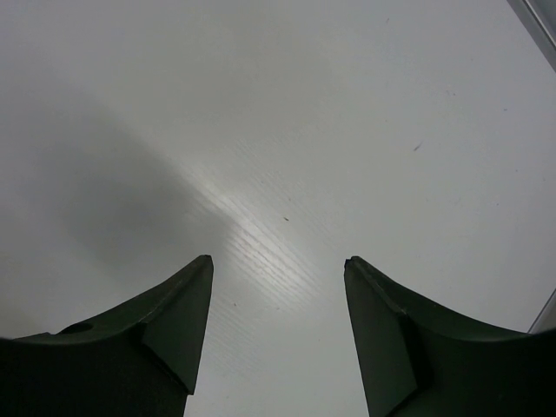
Let me know the depth of point 449,208.
Answer: 14.7 inches.
How much distance separates the camera from point 364,353?
Answer: 4.6 inches.
In terms of distance to the camera, which is greater: point 467,122 or point 374,377?
Answer: Point 467,122.
Guess how far point 446,334 is from the lens.
Answer: 2.5 inches.
